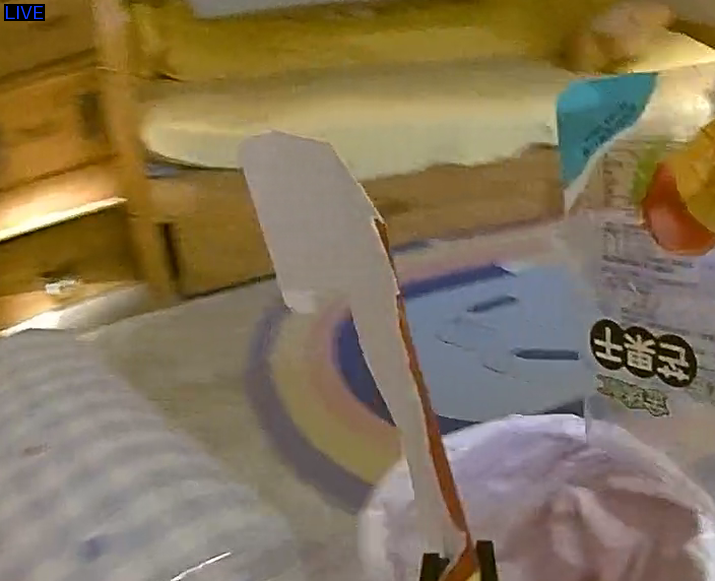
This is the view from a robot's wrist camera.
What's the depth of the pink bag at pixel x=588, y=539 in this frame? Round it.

50 cm

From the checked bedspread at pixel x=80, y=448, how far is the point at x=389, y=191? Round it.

117 cm

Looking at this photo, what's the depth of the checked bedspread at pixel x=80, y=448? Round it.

30 cm

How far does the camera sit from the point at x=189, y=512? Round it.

26 cm

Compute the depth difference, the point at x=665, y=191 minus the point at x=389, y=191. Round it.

-126 cm

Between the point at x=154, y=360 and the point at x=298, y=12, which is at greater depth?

The point at x=298, y=12

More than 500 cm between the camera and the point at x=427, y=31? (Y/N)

N

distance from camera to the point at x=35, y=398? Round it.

35 cm

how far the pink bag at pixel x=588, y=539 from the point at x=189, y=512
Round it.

40 cm

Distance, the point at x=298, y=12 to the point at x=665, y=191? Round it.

264 cm

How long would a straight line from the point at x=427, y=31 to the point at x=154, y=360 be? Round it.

170 cm

